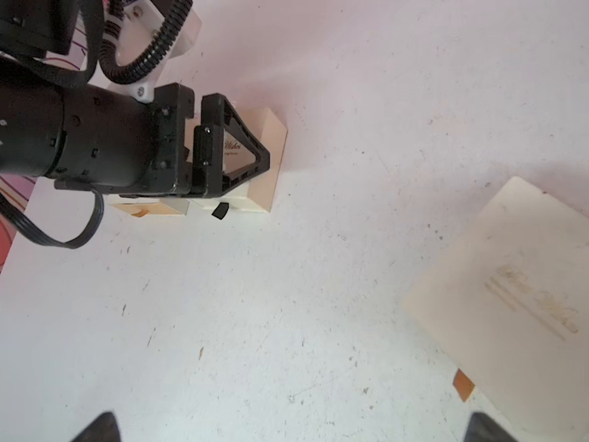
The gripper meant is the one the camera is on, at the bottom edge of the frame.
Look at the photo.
1. Right or left: which way to slide the gripper toward the flat cream box at (554, 304)? Answer in a sentence.
The lateral correction needed for the flat cream box at (554, 304) is to the right.
2. How far ahead of the fingertips, in the direction they point, is the flat cream box at (554, 304)? A rough figure will do. Answer in a sentence.
Projected onto the approach axis, the distance from the fingertips to the flat cream box at (554, 304) comes to 79 mm.
